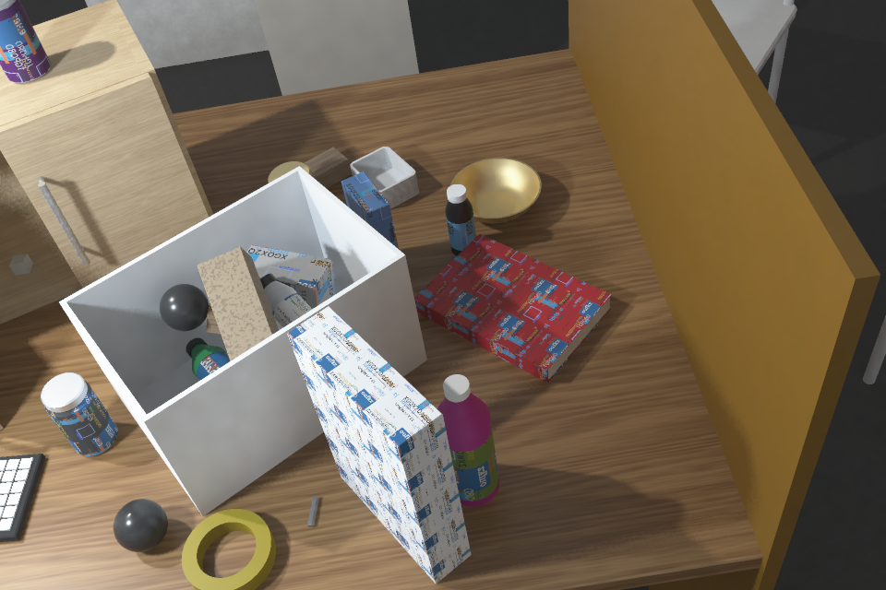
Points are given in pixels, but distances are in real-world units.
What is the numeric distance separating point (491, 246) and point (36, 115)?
69.5cm

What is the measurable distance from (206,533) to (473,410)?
0.394 m

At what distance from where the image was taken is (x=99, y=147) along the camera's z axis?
1.370 metres

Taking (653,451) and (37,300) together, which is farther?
(37,300)

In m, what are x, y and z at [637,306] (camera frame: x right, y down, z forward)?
(0.291, 0.017, 1.369)

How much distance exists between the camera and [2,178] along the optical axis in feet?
5.300

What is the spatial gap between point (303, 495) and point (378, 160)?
2.179 ft

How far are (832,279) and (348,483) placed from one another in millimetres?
688

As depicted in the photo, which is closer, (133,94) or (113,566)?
(113,566)

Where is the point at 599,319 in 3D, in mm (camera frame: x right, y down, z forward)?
(232, 36, 1357)

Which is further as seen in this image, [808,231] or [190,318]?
[190,318]

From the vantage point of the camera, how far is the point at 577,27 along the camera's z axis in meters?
1.732

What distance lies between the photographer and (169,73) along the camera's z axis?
3565 millimetres

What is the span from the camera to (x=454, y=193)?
55.19 inches

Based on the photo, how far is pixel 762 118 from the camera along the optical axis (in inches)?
33.95

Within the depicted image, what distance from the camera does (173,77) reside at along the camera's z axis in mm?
3539

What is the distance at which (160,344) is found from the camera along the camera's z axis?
52.84 inches
